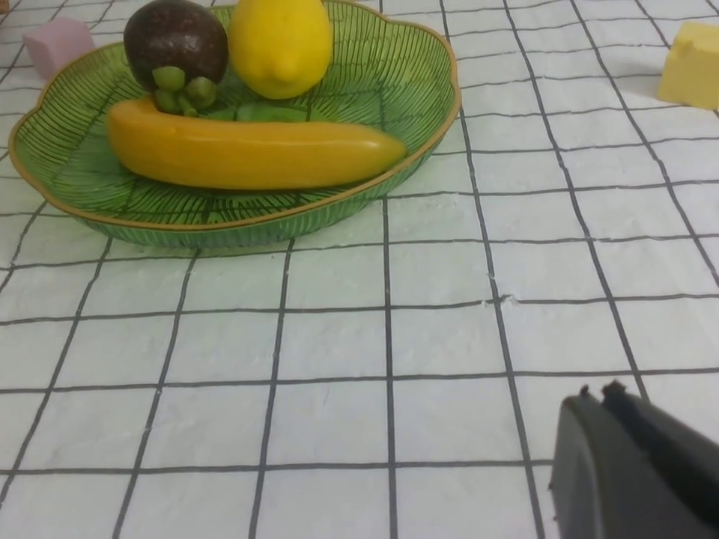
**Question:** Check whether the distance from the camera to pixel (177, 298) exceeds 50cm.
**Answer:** No.

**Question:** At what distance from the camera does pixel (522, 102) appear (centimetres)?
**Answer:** Pixel (522, 102) is at a depth of 41.9cm.

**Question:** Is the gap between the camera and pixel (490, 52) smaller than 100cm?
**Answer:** Yes.

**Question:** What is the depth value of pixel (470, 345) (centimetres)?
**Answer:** Pixel (470, 345) sits 28.2cm from the camera.

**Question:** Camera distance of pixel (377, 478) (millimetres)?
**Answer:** The depth of pixel (377, 478) is 241mm.

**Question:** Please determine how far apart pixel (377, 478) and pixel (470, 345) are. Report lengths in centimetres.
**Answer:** Straight-line distance, pixel (377, 478) to pixel (470, 345): 7.1cm.

